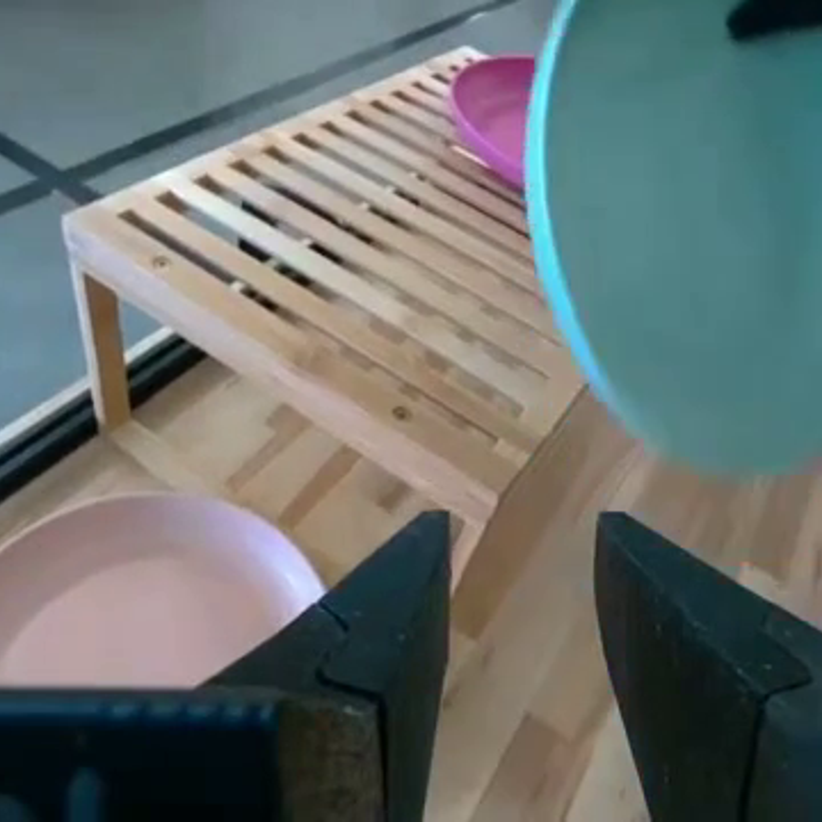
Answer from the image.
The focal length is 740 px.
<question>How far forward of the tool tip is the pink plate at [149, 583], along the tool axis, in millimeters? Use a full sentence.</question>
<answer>Along where the gripper points, the separation between its tips and the pink plate at [149, 583] is 265 millimeters.</answer>
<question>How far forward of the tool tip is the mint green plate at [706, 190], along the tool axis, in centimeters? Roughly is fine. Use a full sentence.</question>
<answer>Along where the gripper points, the separation between its tips and the mint green plate at [706, 190] is 22 centimeters.</answer>
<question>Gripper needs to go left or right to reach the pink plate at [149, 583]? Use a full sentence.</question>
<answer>To line up with the pink plate at [149, 583], the gripper must shift left.</answer>
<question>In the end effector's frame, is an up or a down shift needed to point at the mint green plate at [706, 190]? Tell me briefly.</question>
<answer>Move the gripper up.</answer>
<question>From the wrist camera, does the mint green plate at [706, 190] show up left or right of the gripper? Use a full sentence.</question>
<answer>To line up with the mint green plate at [706, 190], the gripper must shift right.</answer>
